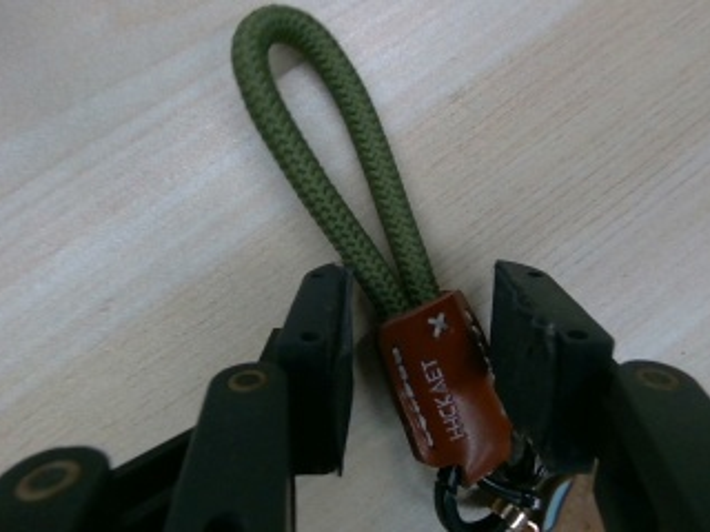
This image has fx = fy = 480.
3D distance between the spot at pixel (364, 287) and the spot at pixel (526, 355)	4.3 centimeters.
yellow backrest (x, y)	Yellow backrest not found.
the keychain at pixel (447, 389) camera depth	9.5 centimeters.
